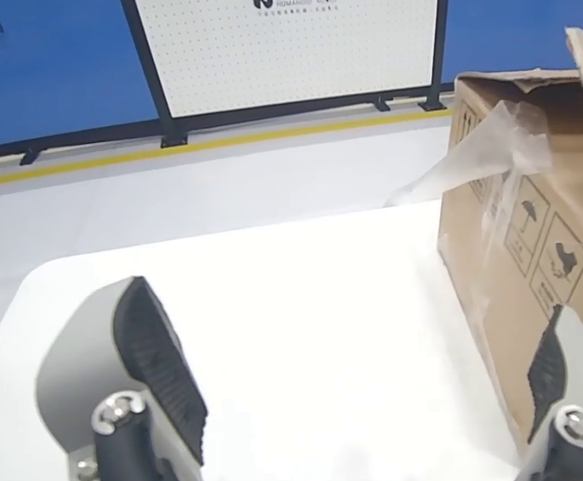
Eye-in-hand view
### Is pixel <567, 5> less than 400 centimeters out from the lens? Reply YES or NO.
YES

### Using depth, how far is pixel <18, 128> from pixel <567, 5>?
299 centimeters

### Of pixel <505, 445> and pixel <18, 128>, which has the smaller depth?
pixel <505, 445>

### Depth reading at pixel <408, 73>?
234 centimeters

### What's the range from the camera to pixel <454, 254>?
34 centimeters

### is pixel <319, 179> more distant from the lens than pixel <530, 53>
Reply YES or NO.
NO

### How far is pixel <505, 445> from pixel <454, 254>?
16 centimeters

